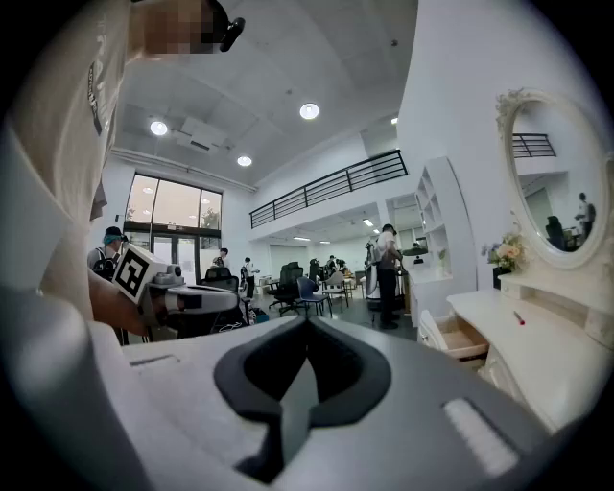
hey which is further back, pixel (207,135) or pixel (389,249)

Pixel (207,135)

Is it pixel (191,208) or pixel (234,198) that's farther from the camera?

Pixel (234,198)

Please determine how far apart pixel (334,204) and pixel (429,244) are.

Approximately 2.98 metres

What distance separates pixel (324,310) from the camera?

Approximately 3.28 metres

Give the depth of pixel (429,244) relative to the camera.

Approximately 1.84 metres

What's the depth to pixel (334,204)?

Approximately 4.35 metres

